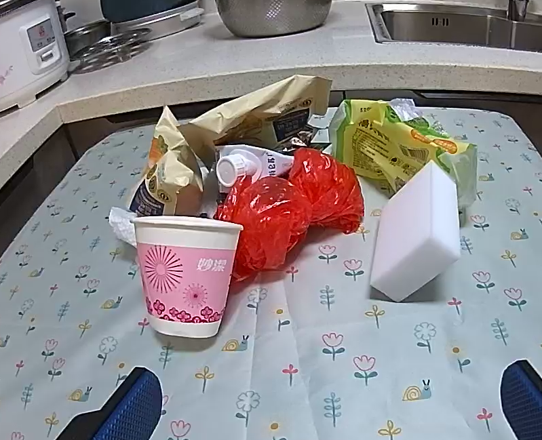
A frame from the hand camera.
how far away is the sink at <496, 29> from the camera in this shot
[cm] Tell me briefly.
88.7 cm, roughly.

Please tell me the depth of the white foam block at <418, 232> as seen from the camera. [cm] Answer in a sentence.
It's about 28.1 cm away.

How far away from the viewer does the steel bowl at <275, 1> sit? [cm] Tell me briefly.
Around 69.9 cm.

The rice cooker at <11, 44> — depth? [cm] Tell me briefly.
63.5 cm, roughly.

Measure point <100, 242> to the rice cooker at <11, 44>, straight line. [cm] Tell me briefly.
Somewhere around 51.2 cm.

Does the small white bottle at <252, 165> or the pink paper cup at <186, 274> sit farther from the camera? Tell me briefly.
Probably the small white bottle.

